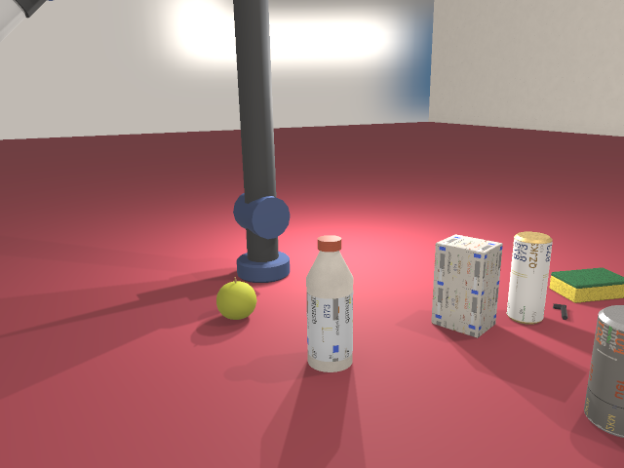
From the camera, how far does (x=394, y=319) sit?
31.27 inches

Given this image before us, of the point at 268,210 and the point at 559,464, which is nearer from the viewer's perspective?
the point at 559,464

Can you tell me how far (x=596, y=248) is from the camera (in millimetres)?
1132

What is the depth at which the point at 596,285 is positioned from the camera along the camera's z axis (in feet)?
2.757

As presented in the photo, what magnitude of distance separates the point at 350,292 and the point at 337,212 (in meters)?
0.888

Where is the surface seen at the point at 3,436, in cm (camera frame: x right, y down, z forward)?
(-32.6, 21.4, 53.4)

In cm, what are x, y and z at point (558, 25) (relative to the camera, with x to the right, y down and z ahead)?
(199.3, -168.5, 409.5)

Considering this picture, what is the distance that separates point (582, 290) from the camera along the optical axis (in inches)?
32.97

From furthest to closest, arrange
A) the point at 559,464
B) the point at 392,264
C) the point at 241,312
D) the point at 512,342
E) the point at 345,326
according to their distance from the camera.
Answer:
the point at 392,264, the point at 241,312, the point at 512,342, the point at 345,326, the point at 559,464

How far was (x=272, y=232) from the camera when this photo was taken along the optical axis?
0.940 metres

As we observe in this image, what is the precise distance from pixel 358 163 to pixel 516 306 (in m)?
1.821

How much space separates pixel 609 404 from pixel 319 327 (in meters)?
0.322

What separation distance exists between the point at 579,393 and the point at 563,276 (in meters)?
0.327

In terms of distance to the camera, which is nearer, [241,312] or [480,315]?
[480,315]

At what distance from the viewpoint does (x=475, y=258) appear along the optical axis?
70.5cm

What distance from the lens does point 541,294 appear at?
2.479 ft

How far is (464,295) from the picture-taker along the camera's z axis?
0.729 m
